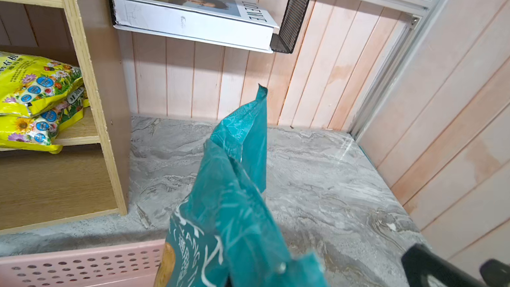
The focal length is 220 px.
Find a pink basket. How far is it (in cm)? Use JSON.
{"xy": [89, 282], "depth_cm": 29.6}
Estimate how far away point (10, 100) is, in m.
0.22
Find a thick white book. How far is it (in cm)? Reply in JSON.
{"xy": [154, 8], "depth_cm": 31.6}
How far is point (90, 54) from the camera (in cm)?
22.1
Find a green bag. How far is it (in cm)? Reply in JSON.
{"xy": [244, 241], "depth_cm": 7.3}
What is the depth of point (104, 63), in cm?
27.7
